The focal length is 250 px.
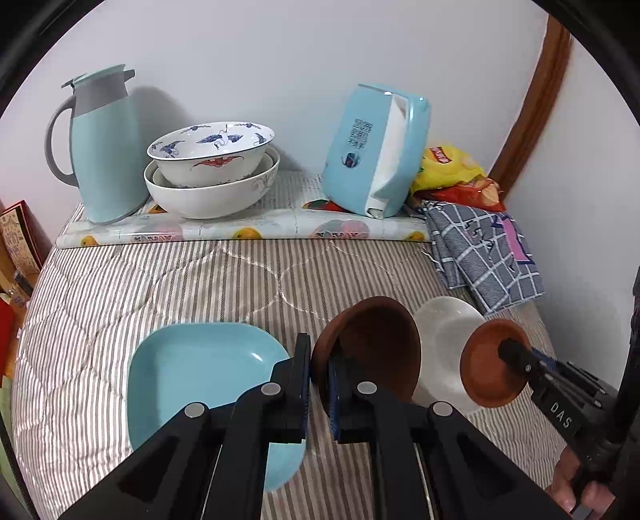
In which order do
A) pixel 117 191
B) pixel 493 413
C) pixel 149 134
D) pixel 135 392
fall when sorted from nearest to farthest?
pixel 135 392 → pixel 493 413 → pixel 117 191 → pixel 149 134

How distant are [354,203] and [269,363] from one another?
0.262 m

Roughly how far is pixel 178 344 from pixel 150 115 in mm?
391

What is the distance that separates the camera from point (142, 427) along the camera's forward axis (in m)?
0.134

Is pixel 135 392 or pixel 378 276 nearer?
pixel 135 392

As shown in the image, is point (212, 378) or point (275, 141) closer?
point (212, 378)

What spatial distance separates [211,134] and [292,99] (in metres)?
0.150

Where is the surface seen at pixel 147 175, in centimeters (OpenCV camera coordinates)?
(-22.8, -14.0, 25.4)

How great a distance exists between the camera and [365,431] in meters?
0.065

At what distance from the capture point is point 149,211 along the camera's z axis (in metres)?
0.312

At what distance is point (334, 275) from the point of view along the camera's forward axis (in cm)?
30.3

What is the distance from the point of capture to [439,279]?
0.337 meters

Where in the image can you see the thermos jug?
(102, 147)

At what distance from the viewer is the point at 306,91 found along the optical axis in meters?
0.330

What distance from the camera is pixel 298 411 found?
0.070m

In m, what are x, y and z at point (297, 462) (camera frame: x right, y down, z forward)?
(-0.013, 0.134, 0.142)

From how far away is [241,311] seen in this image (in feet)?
0.817

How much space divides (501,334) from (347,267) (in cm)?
20.2
